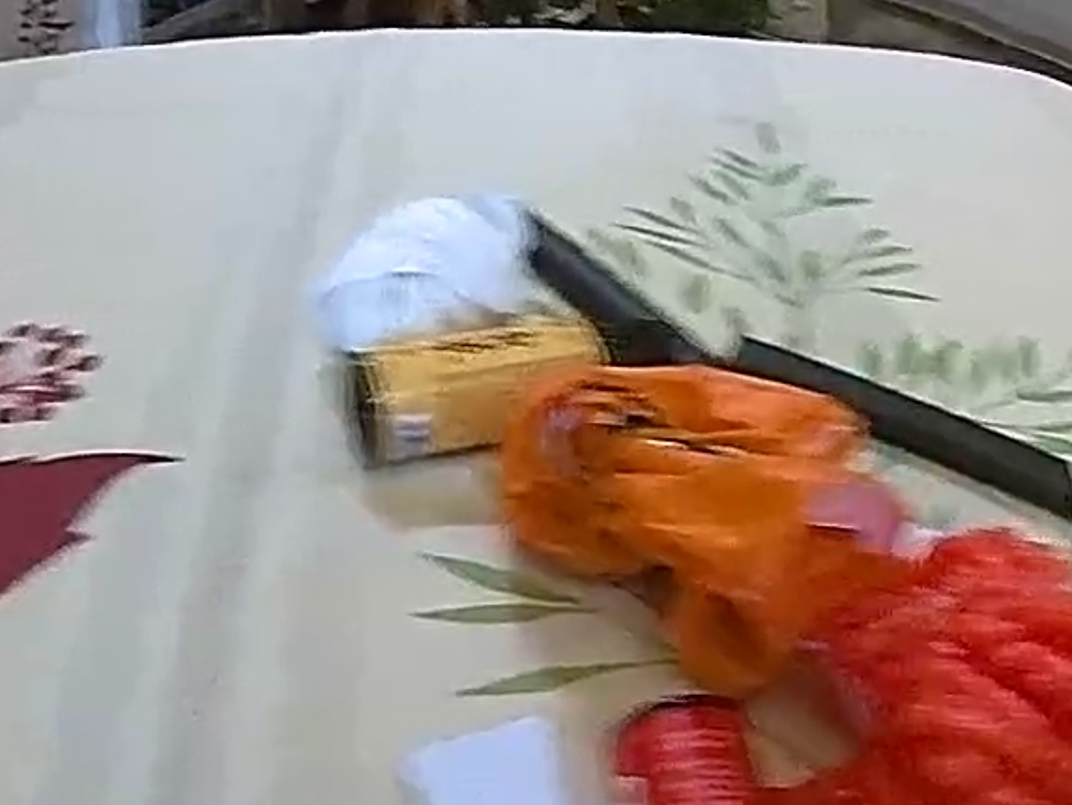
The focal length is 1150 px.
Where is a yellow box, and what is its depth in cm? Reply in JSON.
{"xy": [453, 395], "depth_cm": 22.7}
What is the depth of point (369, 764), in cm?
18.6
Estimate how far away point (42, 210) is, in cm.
32.2
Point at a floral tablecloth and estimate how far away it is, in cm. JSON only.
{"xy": [27, 197], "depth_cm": 32.9}
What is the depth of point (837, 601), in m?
0.17
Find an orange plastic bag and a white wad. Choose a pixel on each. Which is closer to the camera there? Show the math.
Orange plastic bag: pixel (680, 497), depth ≈ 16.8 cm
White wad: pixel (418, 253), depth ≈ 24.4 cm
Compare the depths: 16.8 < 24.4
Answer: orange plastic bag
